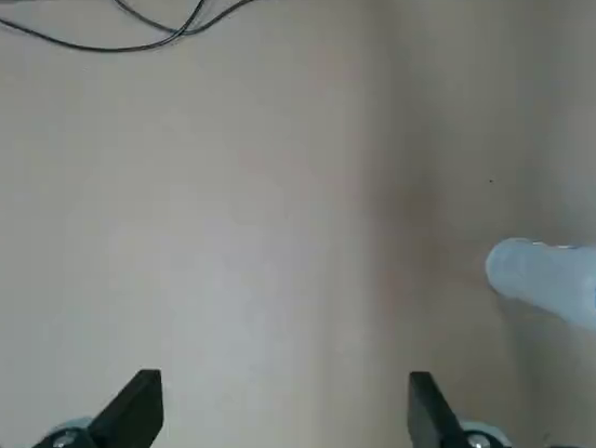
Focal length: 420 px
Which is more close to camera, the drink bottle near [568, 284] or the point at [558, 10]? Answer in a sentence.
Weighing the drink bottle near [568, 284] against the point at [558, 10] for camera distance, the nearer is the drink bottle near [568, 284].
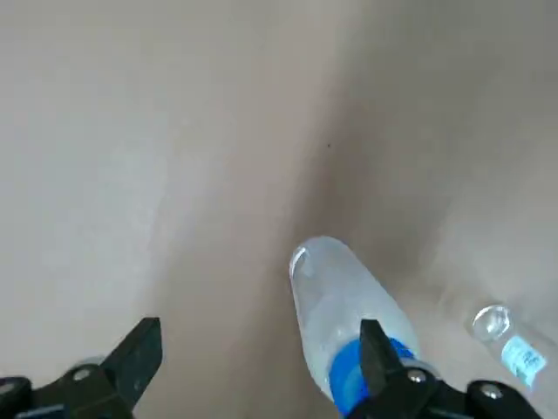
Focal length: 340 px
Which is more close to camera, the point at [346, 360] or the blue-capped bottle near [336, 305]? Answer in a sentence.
Weighing the point at [346, 360] against the blue-capped bottle near [336, 305] for camera distance, the nearer is the point at [346, 360].
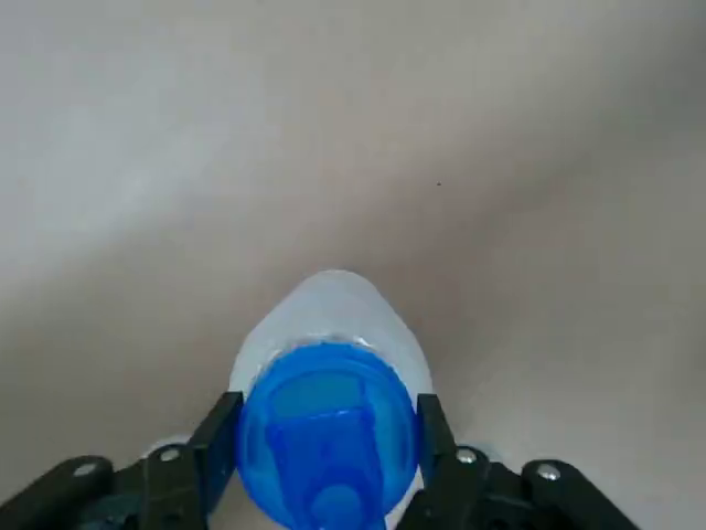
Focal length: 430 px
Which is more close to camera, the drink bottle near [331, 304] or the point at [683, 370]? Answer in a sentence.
Weighing the drink bottle near [331, 304] against the point at [683, 370] for camera distance, the nearer is the drink bottle near [331, 304].
